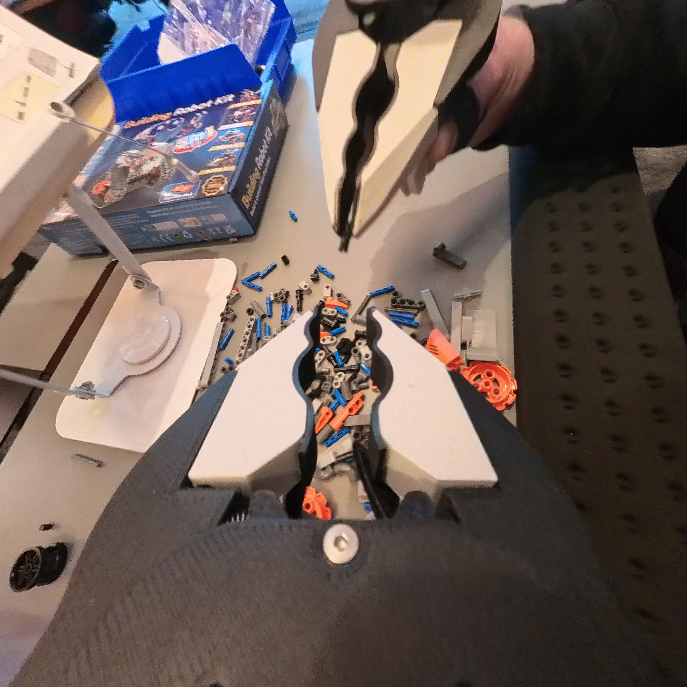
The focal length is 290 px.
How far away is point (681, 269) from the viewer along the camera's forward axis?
0.705 ft

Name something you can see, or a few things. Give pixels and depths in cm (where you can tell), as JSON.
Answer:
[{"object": "booklet", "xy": [33, 74], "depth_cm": 20.4}, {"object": "black wheel", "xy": [37, 565], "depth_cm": 23.5}, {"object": "kit box", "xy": [178, 178]}, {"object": "grey table", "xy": [427, 230], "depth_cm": 30.2}, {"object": "black perforated mat", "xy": [594, 334], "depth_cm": 20.4}]

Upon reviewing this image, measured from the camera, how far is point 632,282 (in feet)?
0.695

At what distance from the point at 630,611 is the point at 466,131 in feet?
0.875

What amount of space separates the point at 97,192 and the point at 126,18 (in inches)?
197.82

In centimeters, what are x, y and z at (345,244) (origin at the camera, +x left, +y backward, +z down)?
(-0.1, -15.0, -5.1)

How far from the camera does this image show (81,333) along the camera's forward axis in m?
0.367

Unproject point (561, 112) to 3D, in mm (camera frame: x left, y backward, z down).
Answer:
(-167, -220, -176)

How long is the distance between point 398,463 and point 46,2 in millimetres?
2717

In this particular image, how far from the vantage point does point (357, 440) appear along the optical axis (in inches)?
9.01

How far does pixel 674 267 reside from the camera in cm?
22.0

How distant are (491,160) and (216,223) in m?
0.325

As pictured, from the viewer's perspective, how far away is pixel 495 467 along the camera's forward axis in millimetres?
65

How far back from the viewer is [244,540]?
49 mm

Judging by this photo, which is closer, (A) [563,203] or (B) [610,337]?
(B) [610,337]

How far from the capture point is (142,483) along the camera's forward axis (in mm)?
62

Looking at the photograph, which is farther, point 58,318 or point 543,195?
point 58,318
